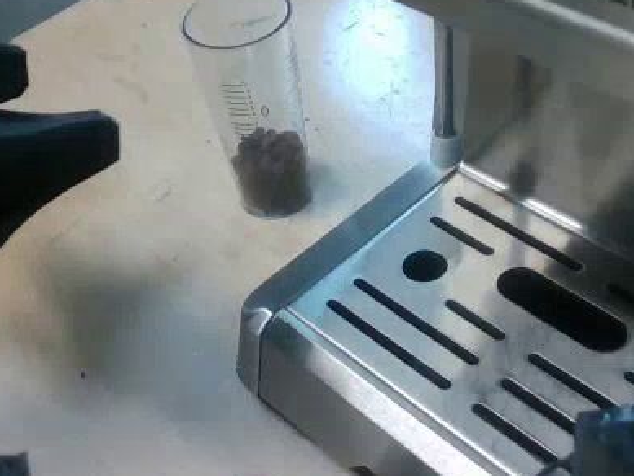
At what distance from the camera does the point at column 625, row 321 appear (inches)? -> Somewhere near 15.3 inches.
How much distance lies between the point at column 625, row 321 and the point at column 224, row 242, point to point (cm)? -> Roughly 22.1 centimetres.
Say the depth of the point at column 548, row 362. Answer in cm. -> 37.9 centimetres.
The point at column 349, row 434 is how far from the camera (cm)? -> The point at column 349, row 434 sits about 39.5 centimetres away.
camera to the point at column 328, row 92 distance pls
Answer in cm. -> 60.7 centimetres from the camera.
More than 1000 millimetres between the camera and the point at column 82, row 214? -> No
